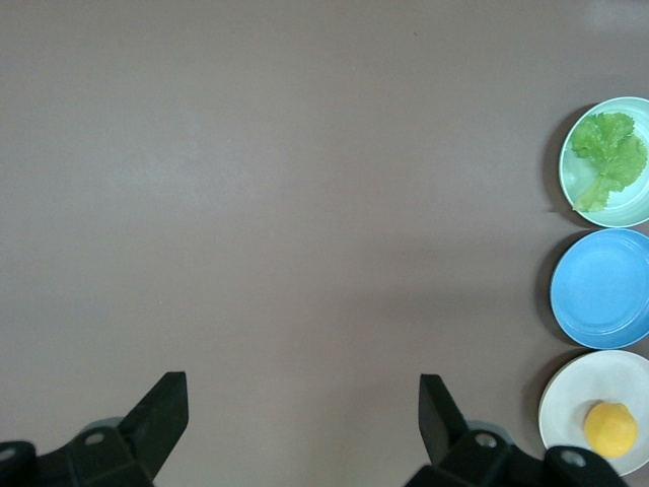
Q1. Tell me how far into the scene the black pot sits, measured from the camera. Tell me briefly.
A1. I can't answer that: there isn't a black pot in the photo.

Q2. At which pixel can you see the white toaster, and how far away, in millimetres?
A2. This photo doesn't show any white toaster.

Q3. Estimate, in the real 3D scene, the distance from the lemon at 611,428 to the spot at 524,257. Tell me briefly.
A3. The 3D distance between the lemon at 611,428 and the spot at 524,257 comes to 305 mm.

